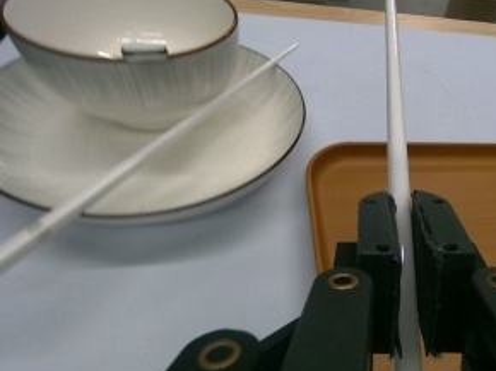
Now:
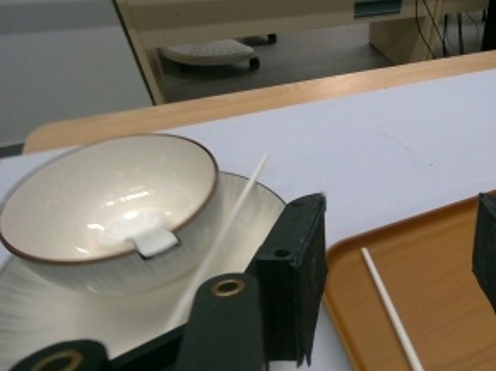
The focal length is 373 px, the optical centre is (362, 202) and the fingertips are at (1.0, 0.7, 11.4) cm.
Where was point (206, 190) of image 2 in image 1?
[215, 36]
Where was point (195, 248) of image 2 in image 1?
[190, 91]
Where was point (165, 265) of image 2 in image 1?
[153, 92]
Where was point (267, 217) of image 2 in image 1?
[280, 101]
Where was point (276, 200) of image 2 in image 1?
[294, 91]
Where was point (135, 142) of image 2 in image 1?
out of view
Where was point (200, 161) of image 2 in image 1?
[222, 15]
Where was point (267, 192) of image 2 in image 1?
[286, 77]
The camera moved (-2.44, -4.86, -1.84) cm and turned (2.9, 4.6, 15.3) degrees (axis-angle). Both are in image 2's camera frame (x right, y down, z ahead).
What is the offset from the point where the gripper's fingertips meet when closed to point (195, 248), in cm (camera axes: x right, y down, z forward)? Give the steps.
Match in image 1: (190, 91)
Lens distortion: small
With the camera's turn undone = (190, 91) rotated by (-2.9, -4.6, -15.3) degrees = (133, 161)
Shift in y = 161 − 248 = -87 px
Pixels from centre = 161 − 202 = -41 px
Depth = (focal length × move down − pixels from centre × move ahead) / shift = (373 × (-4.86) − (-41) × (-1.84)) / (-87) = (-1812.78 − 75.44) / (-87) = -1888.22 / (-87) = 21.7 cm
Right of the camera = (x − centre x) × depth / focal length = (195 − 362) × 21.7 / 373 = -9.7 cm
Down from the camera = (y − centre y) × depth / focal length = (248 − 202) × 21.7 / 373 = 2.7 cm
From the fingertips = (right, down, depth) − fingertips = (-9.7, 2.7, 21.7) − (1.0, 0.7, 11.4) = (-10.7, 2.0, 10.3) cm
If I closed now, would that point be between the fingertips? no
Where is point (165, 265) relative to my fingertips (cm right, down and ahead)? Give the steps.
Match in image 1: (153, 92)
Lens distortion: small
With the camera's turn undone = (153, 92) rotated by (-2.9, -4.6, -15.3) degrees = (94, 172)
Shift in y = 172 − 265 = -93 px
Pixels from centre = 172 − 202 = -30 px
Depth = (focal length × move down − pixels from centre × move ahead) / shift = (373 × (-4.86) − (-30) × (-1.84)) / (-93) = (-1812.78 − 55.2) / (-93) = -1867.98 / (-93) = 20.1 cm
Right of the camera ≈ -10.8 cm
Down from the camera ≈ 3.5 cm
From the fingertips = (right, down, depth) − fingertips = (-10.8, 3.5, 20.1) − (1.0, 0.7, 11.4) = (-11.8, 2.8, 8.7) cm
If I closed now, would that point be between the fingertips? no
